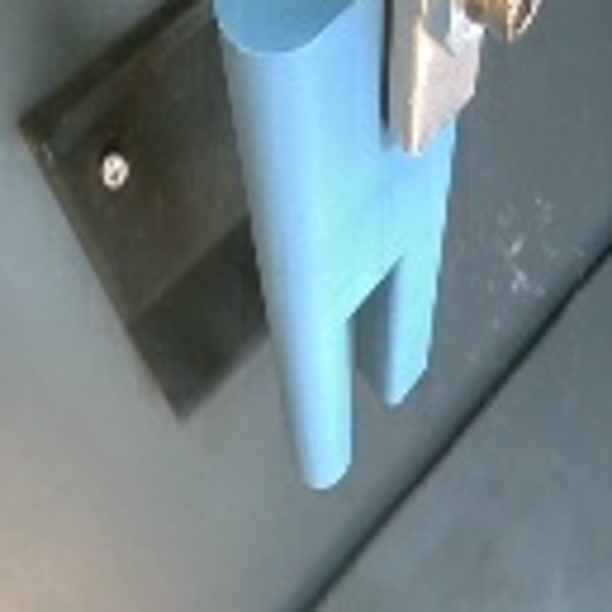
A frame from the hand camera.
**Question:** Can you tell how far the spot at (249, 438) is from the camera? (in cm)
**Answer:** The depth is 36.2cm.

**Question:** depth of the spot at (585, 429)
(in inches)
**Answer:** 16.1in or so.

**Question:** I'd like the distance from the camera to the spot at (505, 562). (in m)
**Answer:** 0.389m or so.

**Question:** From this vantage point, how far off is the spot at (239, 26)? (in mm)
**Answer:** Close to 120mm.

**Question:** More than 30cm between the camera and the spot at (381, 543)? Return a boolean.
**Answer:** true

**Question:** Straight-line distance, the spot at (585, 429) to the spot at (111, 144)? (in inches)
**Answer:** Somewhere around 10.9in.

